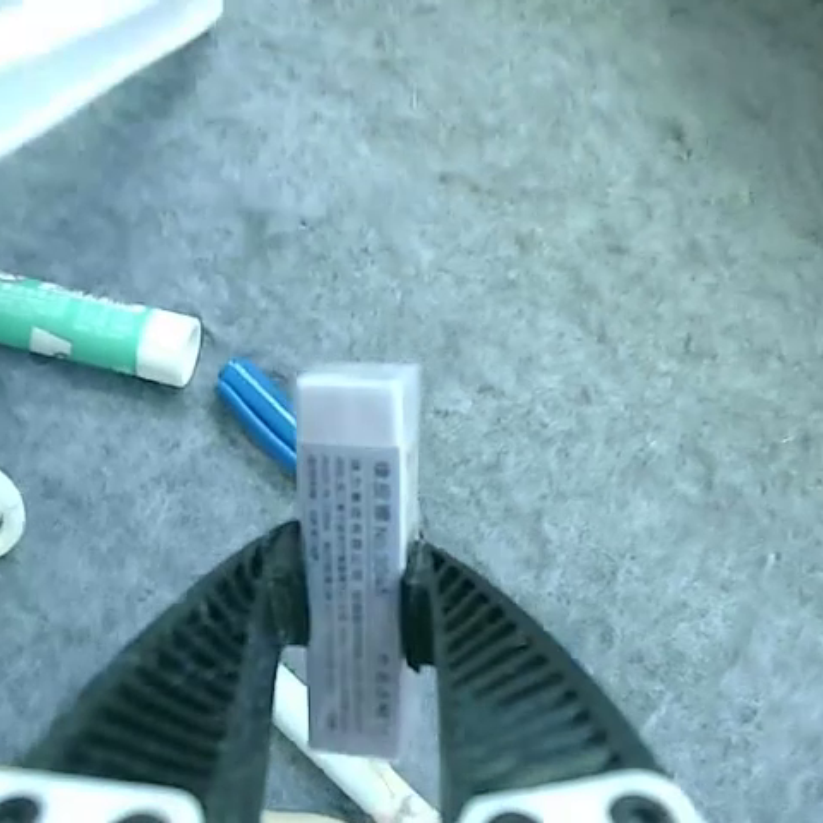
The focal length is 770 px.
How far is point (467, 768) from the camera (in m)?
0.080
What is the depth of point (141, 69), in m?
0.238
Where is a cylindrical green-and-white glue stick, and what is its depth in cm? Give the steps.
Location: (36, 314)
Edges: (31, 352), (47, 283)
Span in pixels = sqrt((47 - 31)**2 + (352 - 283)**2) = 71 px
Actual span ~ 1.9 cm
Distance from the camera = focal length * actual span / span in pixels = 770 * 1.9 / 71 = 20.6 cm
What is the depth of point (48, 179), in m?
0.228
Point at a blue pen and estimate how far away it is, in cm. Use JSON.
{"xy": [259, 412], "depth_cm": 21.3}
